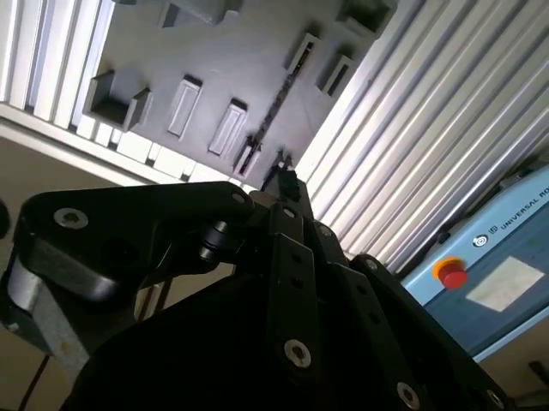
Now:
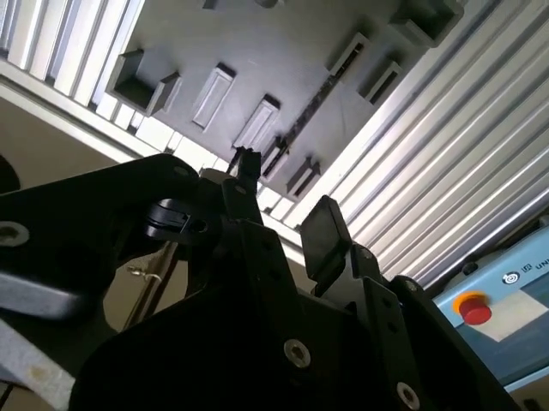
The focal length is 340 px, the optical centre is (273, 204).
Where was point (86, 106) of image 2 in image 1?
[66, 129]
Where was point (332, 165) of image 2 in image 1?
[303, 156]
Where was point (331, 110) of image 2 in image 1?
[294, 106]
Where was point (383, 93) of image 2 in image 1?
[338, 85]
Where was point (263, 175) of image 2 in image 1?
[240, 172]
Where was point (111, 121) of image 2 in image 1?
[92, 140]
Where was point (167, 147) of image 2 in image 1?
[148, 158]
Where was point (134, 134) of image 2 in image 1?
[115, 150]
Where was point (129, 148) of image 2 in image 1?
[112, 163]
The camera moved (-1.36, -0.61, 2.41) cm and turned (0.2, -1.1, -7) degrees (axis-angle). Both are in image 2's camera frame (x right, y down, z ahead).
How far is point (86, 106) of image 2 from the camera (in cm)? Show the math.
In image 1: (66, 129)
Lens distortion: small
Corrected for the turn = (66, 129) rotated by (-0.2, 1.1, 7) degrees = (85, 107)
Parallax in x = 85 - 86 = -1 px, too small to triangulate
Estimated depth ~ 31.7 cm
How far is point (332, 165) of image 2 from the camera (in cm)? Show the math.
In image 1: (303, 156)
Lens distortion: small
Corrected for the turn = (303, 156) rotated by (-0.2, 1.1, 7) degrees = (315, 162)
Parallax in x = 315 - 332 = -17 px
Pixels from centre = 315 - 273 = 42 px
Depth = (focal length * move right - pixels from centre * move ahead) / parallax = (340 * (-1.36) - 42 * 2.41) / (-17) = (-462.4 - 101.22) / (-17) = -563.62 / (-17) = 33.2 cm
